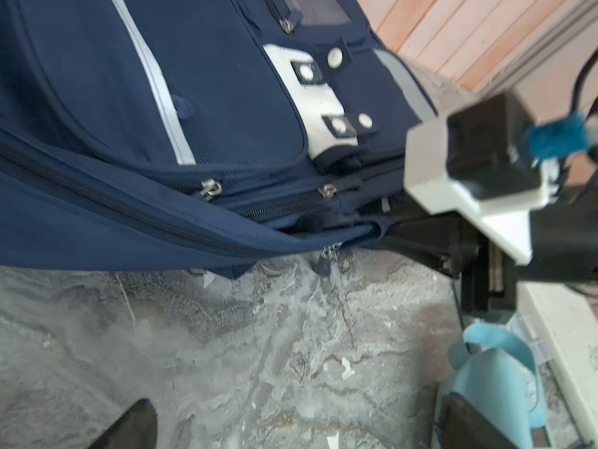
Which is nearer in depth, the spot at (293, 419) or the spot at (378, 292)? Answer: the spot at (293, 419)
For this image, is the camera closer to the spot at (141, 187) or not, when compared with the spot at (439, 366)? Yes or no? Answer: yes
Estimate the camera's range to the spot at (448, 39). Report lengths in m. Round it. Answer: roughly 0.60 meters
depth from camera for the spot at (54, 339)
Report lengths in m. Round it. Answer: roughly 0.16 meters
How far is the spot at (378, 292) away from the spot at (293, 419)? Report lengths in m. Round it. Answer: roughly 0.13 meters
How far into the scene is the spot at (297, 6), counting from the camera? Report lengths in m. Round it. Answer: roughly 0.31 meters
